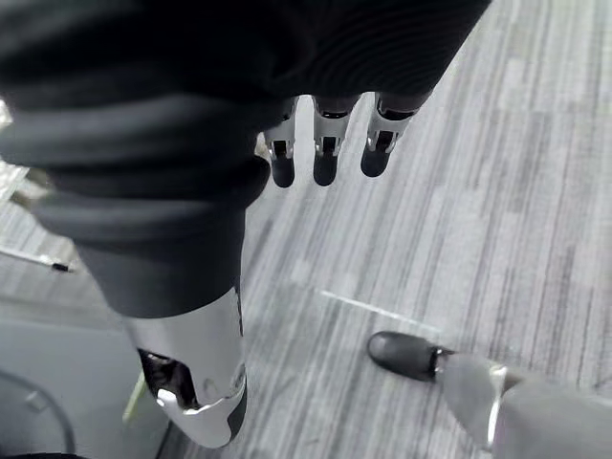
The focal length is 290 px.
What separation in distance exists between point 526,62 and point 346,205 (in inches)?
19.42

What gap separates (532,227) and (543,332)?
0.180 m

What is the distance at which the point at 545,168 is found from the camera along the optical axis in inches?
21.06

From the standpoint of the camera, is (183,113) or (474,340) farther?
(474,340)

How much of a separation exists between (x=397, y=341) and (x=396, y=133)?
0.452 meters

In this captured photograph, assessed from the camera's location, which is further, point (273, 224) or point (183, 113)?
point (273, 224)

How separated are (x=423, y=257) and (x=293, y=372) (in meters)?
0.338

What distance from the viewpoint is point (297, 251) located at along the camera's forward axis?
2.145ft

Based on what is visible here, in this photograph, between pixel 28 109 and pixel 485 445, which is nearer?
pixel 28 109

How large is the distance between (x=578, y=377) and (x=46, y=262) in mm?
1190

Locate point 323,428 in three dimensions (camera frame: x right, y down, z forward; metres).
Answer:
(0.047, 0.339, 0.512)

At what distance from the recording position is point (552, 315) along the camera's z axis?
45.7cm

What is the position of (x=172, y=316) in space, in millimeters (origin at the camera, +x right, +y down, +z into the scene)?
(-26, 17, 61)

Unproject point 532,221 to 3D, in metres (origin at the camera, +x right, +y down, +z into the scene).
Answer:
(0.420, -0.030, 0.514)

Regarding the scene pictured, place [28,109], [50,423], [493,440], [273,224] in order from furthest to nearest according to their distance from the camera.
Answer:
[273,224], [50,423], [493,440], [28,109]

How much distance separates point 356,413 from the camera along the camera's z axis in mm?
505

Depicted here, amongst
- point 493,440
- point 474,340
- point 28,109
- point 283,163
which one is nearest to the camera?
point 28,109

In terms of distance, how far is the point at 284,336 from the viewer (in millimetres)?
596

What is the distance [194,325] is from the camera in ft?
0.208

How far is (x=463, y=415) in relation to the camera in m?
0.324

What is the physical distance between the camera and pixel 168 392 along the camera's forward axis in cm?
7.5

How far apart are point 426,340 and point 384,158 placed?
445 millimetres

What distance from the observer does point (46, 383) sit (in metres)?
0.366
